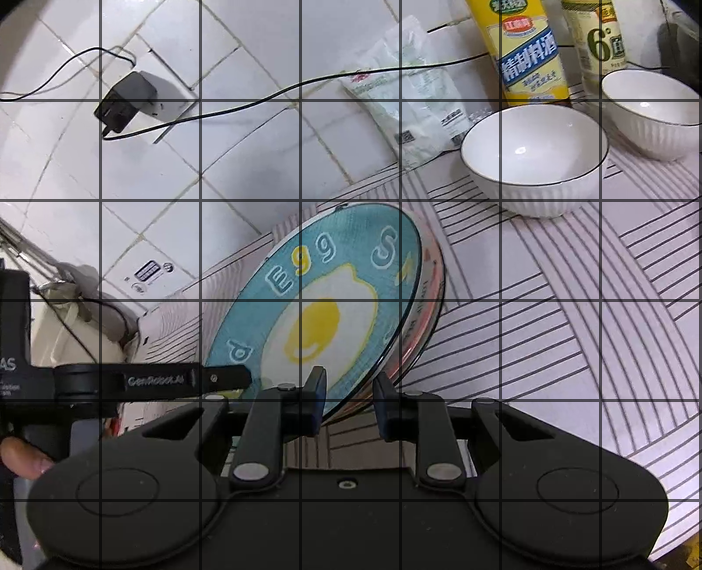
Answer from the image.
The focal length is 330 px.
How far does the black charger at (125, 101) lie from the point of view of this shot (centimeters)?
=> about 21.2 centimetres
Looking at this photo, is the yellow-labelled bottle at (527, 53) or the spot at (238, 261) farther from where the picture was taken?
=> the spot at (238, 261)
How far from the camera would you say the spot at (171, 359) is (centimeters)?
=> about 41.3 centimetres
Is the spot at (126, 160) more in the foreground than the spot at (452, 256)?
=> no
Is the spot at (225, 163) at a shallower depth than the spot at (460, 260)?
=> no
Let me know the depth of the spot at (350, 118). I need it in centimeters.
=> about 33.6 centimetres
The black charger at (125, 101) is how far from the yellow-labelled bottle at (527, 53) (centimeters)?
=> about 38.3 centimetres
